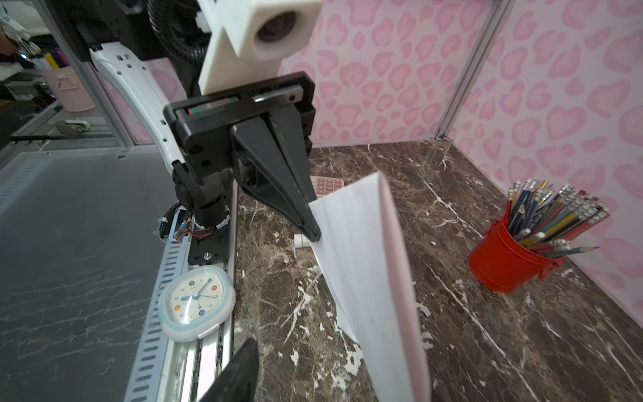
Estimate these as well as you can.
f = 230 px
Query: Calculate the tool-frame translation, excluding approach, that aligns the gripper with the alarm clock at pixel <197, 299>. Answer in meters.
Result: Left 0.187 meters and down 0.197 meters.
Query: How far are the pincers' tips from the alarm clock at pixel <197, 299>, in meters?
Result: Roughly 0.331 meters.
